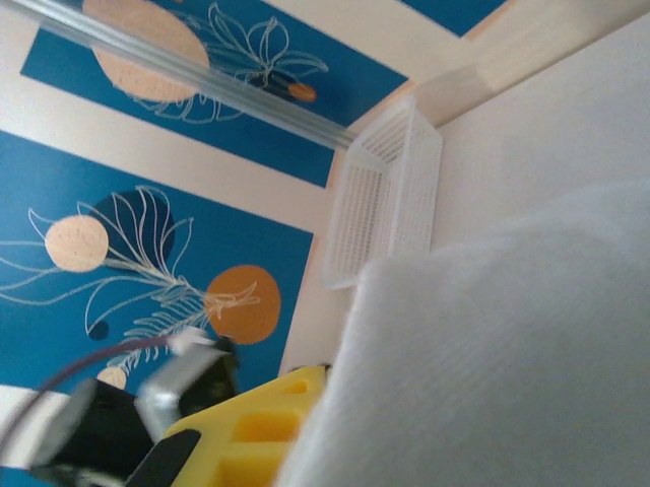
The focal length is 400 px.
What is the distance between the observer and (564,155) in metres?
0.498

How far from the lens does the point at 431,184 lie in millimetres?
708

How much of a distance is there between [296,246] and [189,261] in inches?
8.86

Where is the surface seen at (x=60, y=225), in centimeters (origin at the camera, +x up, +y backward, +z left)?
(3.2, -71.0, 47.1)

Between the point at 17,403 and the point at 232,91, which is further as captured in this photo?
the point at 232,91

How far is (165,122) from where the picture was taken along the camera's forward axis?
79.4cm

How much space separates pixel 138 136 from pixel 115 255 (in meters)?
0.235

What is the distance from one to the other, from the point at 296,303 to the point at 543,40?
2.070 ft

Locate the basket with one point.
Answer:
(391,203)

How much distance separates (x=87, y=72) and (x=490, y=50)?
71.0cm

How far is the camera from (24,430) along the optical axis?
2.183 ft

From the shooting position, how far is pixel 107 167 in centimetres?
74.7

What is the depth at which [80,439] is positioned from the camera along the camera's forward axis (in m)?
0.235

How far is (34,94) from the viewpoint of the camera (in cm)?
71.2

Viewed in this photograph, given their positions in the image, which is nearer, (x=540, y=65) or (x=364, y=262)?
(x=540, y=65)

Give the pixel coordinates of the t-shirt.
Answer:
(508, 355)

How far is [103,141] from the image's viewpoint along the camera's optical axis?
2.455 ft

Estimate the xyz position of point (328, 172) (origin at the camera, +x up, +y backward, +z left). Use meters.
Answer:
(0.163, -0.925, -0.013)

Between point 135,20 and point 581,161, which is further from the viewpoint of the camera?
point 135,20
